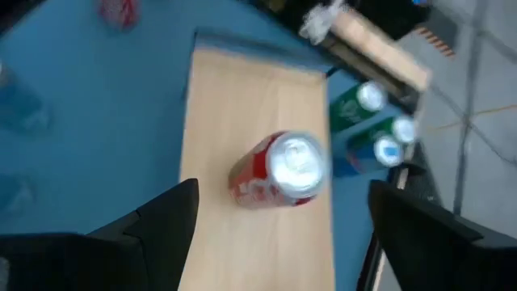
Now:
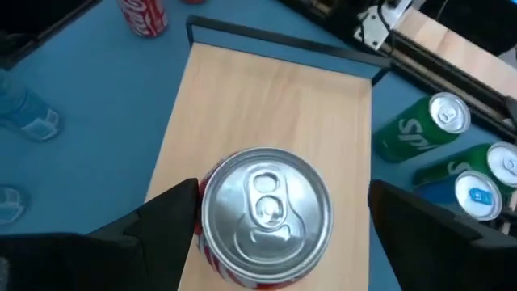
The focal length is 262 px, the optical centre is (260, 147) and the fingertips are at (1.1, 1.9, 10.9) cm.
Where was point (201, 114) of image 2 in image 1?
[209, 109]
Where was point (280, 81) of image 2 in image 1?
[262, 80]
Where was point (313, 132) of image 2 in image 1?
[288, 117]
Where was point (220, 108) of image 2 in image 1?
[223, 104]
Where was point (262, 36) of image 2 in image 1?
[247, 44]
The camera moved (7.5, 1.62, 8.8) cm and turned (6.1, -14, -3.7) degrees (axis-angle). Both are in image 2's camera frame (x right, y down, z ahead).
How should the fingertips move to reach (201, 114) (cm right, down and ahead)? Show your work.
In image 1: (209, 109)
Lens distortion: small
With the camera's turn undone = (209, 109) rotated by (-6.1, 14, 3.7) degrees = (275, 137)
Shift in x = 275 - 201 = 74 px
Pixels from centre = 275 - 260 = 15 px
Depth = (focal length * move right - pixels from centre * move ahead) / shift = (262 * 7.5 - 15 * 8.8) / 74 = (1965 - 132) / 74 = 1833 / 74 = 24.8 cm
Right of the camera = (x - centre x) * depth / focal length = (201 - 260) * 24.8 / 262 = -5.6 cm
Down from the camera = (y - centre y) * depth / focal length = (114 - 147) * 24.8 / 262 = -3.1 cm
From the fingertips = (right, down, depth) - fingertips = (-5.6, -3.1, 24.8) - (1.1, 1.9, 10.9) = (-6.7, -5.0, 13.9) cm
Would the fingertips close on that exact spot? no
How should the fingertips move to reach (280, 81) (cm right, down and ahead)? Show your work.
In image 1: (262, 80)
Lens distortion: small
With the camera's turn undone = (262, 80) rotated by (-6.1, 14, 3.7) degrees = (330, 110)
Shift in x = 330 - 280 = 50 px
Pixels from centre = 330 - 260 = 70 px
Depth = (focal length * move right - pixels from centre * move ahead) / shift = (262 * 7.5 - 70 * 8.8) / 50 = (1965 - 616) / 50 = 1349 / 50 = 27.0 cm
Right of the camera = (x - centre x) * depth / focal length = (280 - 260) * 27.0 / 262 = 2.1 cm
Down from the camera = (y - centre y) * depth / focal length = (81 - 147) * 27.0 / 262 = -6.8 cm
From the fingertips = (right, down, depth) - fingertips = (2.1, -6.8, 27.0) - (1.1, 1.9, 10.9) = (1.0, -8.7, 16.1) cm
Would the fingertips close on that exact spot? no
